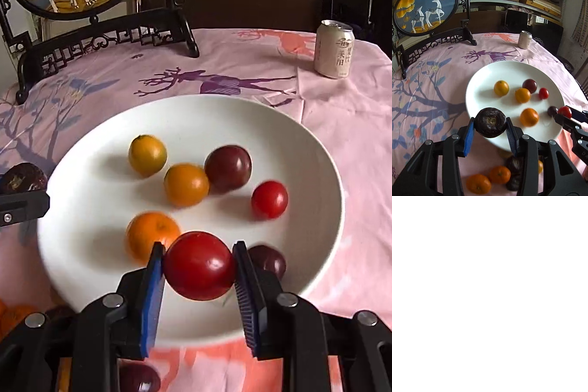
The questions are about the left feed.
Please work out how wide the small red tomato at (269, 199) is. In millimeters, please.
Roughly 28 millimeters.
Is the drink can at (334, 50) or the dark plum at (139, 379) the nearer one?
The dark plum.
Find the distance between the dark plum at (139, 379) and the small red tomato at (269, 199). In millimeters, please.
About 152 millimeters apart.
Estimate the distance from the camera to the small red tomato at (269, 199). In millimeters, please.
Maybe 194 millimeters.
